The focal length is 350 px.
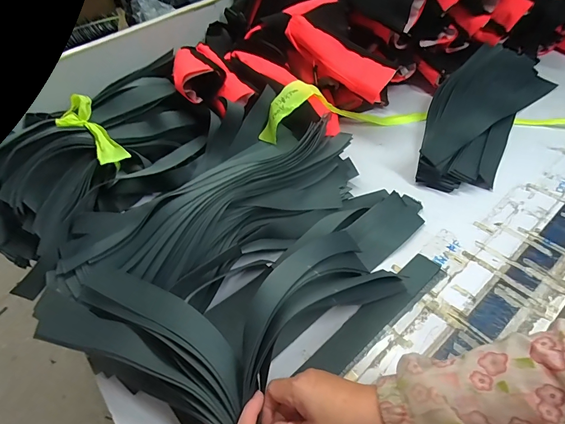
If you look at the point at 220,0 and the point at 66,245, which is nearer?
the point at 66,245

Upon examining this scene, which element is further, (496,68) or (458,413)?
(496,68)

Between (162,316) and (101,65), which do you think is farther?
(101,65)

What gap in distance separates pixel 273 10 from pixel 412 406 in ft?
2.542

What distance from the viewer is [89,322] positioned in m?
0.453

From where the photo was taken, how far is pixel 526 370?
29.6 centimetres

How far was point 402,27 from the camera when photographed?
2.156ft

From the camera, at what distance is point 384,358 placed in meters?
0.437

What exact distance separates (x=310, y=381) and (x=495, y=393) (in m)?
0.163

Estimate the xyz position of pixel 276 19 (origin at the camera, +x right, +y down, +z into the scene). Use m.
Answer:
(-0.013, -0.376, 0.677)

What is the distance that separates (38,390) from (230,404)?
117.8cm

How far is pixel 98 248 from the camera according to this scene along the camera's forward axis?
52.9cm

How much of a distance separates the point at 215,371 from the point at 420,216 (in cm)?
39.0

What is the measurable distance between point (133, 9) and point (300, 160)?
1.787 metres

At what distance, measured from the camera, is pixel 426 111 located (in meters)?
0.752

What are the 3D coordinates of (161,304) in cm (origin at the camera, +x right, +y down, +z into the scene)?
(-14.7, 11.2, 42.2)

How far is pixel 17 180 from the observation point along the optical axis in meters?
0.556

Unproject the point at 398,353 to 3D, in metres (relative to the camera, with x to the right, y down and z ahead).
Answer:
(0.146, 0.178, 0.437)

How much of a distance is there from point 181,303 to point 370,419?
24.0cm

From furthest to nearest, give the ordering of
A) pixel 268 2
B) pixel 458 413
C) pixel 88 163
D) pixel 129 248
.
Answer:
1. pixel 268 2
2. pixel 88 163
3. pixel 129 248
4. pixel 458 413

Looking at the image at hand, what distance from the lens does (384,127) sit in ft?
2.388

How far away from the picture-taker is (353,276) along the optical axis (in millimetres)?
472

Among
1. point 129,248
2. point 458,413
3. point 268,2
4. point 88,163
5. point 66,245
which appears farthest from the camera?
point 268,2
